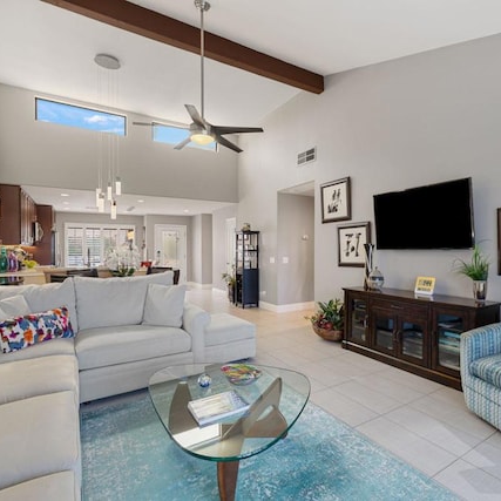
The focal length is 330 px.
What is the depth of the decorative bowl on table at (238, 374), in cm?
241.6
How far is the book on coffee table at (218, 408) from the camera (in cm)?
188.8
